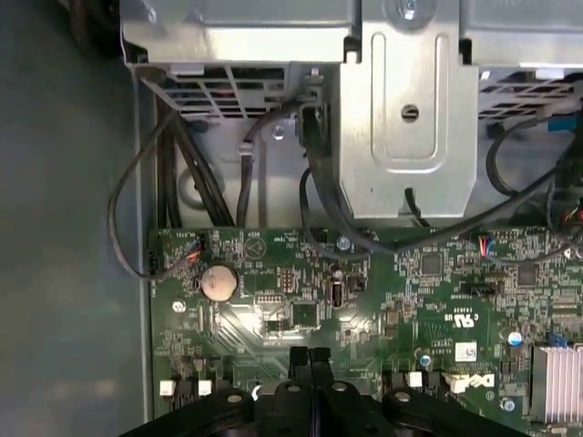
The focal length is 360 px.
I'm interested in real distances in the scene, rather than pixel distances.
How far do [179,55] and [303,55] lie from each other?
0.042 m

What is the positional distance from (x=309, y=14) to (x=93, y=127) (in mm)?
96

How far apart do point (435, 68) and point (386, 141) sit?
3.0cm

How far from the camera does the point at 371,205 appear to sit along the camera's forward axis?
12.5 cm

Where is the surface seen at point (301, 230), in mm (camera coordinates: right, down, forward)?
(7, 5, 207)

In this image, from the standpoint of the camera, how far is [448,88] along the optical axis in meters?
0.124

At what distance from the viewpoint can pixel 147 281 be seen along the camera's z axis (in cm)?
20.5

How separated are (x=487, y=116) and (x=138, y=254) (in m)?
0.208

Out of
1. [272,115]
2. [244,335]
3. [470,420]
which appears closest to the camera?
[470,420]

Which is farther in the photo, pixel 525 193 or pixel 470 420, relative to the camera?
pixel 525 193

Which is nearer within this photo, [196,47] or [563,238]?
[196,47]

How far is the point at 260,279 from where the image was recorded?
0.208 metres

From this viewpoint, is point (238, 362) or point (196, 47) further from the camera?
point (238, 362)

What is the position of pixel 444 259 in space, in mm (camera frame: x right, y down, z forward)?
(91, 22, 211)

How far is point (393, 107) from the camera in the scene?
12.3cm

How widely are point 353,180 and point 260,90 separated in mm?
64

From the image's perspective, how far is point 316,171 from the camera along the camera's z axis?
0.136 metres

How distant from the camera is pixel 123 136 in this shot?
6.95 inches

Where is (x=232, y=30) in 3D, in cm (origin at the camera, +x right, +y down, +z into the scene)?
(-1.9, -6.5, 12.1)

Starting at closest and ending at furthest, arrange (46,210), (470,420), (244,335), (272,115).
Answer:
(470,420), (46,210), (272,115), (244,335)

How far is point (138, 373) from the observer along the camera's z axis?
196 mm

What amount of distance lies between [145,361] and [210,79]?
15.7 cm

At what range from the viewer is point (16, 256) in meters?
0.102
